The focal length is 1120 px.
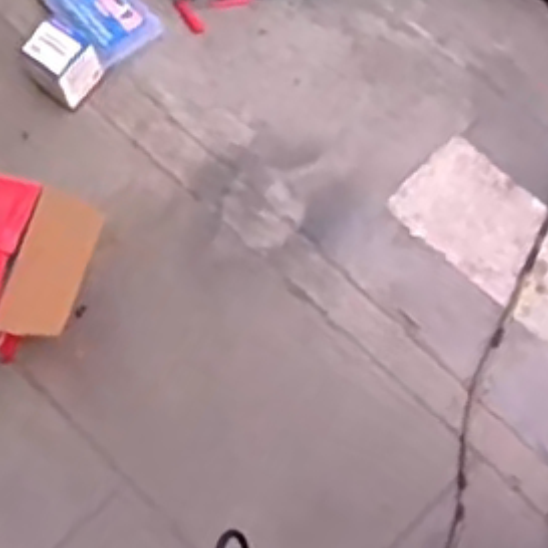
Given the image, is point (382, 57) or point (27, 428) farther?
point (382, 57)

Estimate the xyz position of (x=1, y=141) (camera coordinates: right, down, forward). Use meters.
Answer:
(-0.367, -0.178, 1.488)

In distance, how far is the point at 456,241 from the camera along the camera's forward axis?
1464mm

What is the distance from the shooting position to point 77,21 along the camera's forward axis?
1542 millimetres

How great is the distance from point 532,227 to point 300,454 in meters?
0.424

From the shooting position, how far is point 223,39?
1566mm

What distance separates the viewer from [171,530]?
1341 millimetres

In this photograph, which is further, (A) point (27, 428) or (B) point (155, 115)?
(B) point (155, 115)

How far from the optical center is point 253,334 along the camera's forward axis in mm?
1423

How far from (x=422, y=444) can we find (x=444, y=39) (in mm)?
568

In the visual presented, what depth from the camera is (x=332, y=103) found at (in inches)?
60.44

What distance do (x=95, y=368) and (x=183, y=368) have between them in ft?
0.368

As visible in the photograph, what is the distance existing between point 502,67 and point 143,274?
568 millimetres

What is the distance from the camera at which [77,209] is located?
1.344 meters

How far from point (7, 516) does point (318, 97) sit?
2.256ft

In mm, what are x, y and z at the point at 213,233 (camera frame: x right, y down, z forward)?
(-79, -52, 1463)

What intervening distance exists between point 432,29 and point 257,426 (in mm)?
609

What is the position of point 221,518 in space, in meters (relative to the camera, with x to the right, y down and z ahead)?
(-0.063, 0.293, 1.337)

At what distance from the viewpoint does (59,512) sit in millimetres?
1348

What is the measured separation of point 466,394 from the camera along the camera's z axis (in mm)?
1387
